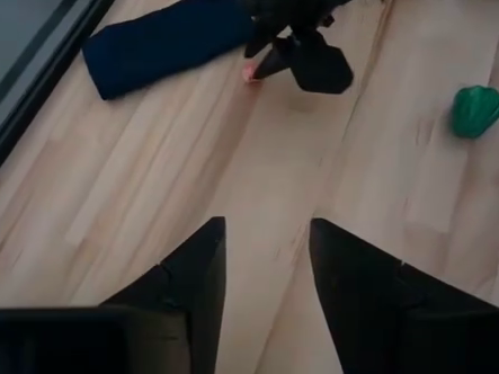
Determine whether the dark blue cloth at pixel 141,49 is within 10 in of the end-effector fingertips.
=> No.
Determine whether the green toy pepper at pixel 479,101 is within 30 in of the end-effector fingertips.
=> Yes.
